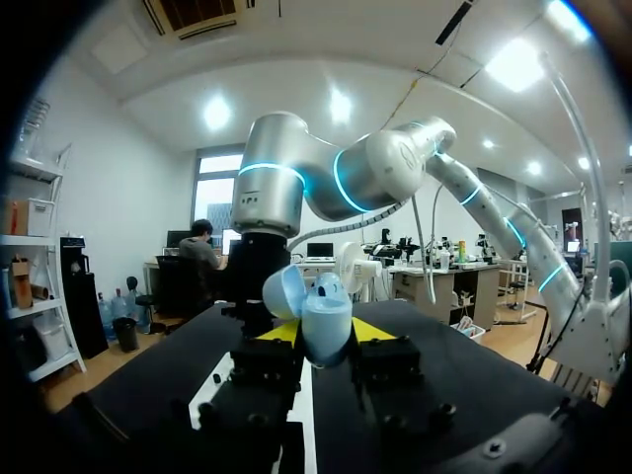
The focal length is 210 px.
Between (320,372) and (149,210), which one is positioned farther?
(149,210)

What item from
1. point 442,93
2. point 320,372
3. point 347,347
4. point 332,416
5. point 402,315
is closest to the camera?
point 347,347

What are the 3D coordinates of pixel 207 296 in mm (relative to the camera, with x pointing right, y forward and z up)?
(-1069, 1630, -504)

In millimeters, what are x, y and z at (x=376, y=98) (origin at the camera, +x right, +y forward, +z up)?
(552, 1801, 1538)

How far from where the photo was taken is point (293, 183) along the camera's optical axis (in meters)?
0.257

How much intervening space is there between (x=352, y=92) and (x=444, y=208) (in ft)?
7.576

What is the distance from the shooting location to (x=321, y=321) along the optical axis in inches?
3.69

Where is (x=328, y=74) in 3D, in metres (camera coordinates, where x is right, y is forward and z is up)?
(0.028, 1.460, 1.536)

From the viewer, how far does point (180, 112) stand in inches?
64.12

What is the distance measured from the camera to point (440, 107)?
1.713 m

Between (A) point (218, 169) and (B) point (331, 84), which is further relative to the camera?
(A) point (218, 169)

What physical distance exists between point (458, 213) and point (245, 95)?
3529 millimetres

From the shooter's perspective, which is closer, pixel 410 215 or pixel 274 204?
pixel 274 204

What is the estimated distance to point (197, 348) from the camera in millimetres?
317

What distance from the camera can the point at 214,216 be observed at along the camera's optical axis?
9.676 ft

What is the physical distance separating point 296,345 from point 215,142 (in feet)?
11.095

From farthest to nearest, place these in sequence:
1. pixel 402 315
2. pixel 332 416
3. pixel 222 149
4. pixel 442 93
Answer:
pixel 222 149 > pixel 442 93 > pixel 402 315 > pixel 332 416

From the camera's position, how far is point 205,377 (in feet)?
0.757

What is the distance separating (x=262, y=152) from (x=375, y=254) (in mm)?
1592

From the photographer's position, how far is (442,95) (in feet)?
4.920

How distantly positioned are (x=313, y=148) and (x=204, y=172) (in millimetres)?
3481

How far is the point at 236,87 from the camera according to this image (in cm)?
150.0

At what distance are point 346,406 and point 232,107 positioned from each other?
2.616 m
